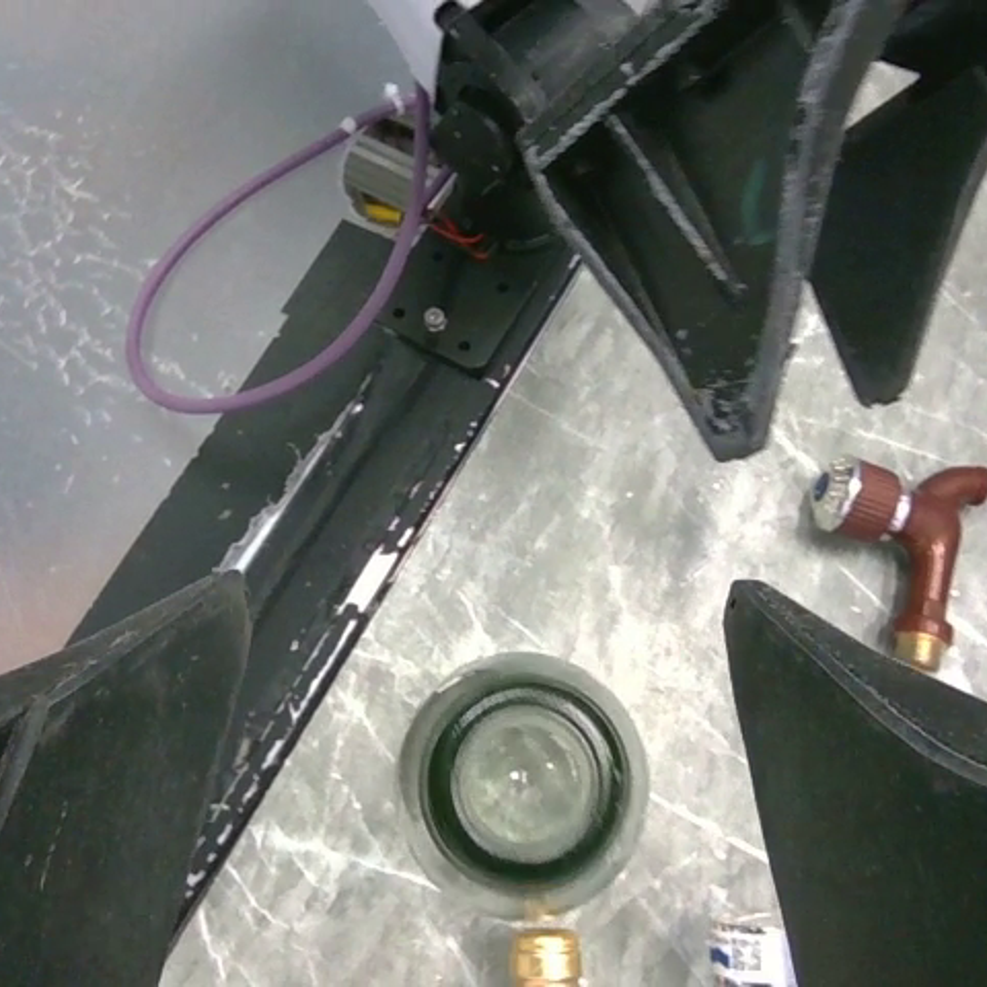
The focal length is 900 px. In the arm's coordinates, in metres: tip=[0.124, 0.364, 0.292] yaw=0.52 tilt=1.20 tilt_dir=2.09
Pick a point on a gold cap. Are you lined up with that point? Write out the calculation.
Gold cap: pixel (545, 946)
Where the gripper would land if it went straight down: (504, 727)
Error right in the picture: about 0.018 m
Error up in the picture: about -0.087 m
Picture right, in the arm's axes = (cos(yaw), sin(yaw)) = (cos(0.52), sin(0.52)) = (0.868, 0.497)
Picture up, in the arm's axes = (-sin(yaw), cos(yaw)) = (-0.497, 0.868)
Move = error right * picture right + error up * picture up = 0.018 * (0.868, 0.497) + (-0.087) * (-0.497, 0.868) = (0.059, -0.067) m
Goal = tip + move = (0.124, 0.364) + (0.059, -0.067) = (0.183, 0.297) m
Distance to move = sqrt(0.059^2 + (-0.067)^2) = 0.089 m
Lined up (within 0.02 m)? 0.089 >= 0.02, so no
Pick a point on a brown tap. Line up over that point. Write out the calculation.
Brown tap: pixel (866, 504)
Where the gripper would land if it went straight down: (504, 727)
Error right in the picture: about 0.169 m
Error up in the picture: about 0.097 m
Picture right, in the arm's axes = (cos(yaw), sin(yaw)) = (cos(0.52), sin(0.52)) = (0.868, 0.497)
Picture up, in the arm's axes = (-sin(yaw), cos(yaw)) = (-0.497, 0.868)
Move = error right * picture right + error up * picture up = 0.169 * (0.868, 0.497) + 0.097 * (-0.497, 0.868) = (0.098, 0.168) m
Goal = tip + move = (0.124, 0.364) + (0.098, 0.168) = (0.222, 0.532) m
Distance to move = sqrt(0.098^2 + 0.168^2) = 0.194 m
Lined up before the move (within 0.02 m)? 0.194 >= 0.02, so no
